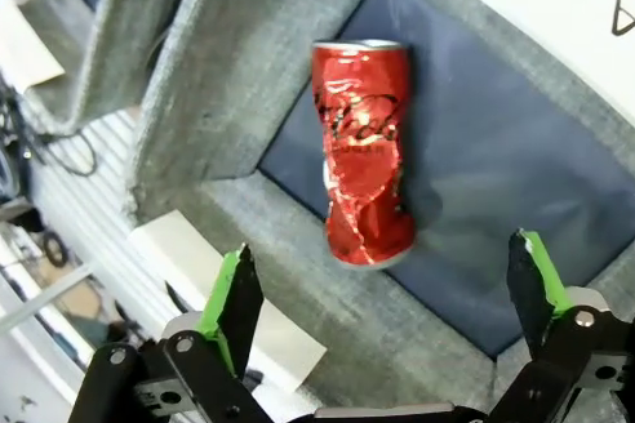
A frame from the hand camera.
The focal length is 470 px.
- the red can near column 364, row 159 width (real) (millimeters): 42
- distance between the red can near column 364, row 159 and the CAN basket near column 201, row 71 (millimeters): 102
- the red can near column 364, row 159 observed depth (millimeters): 247
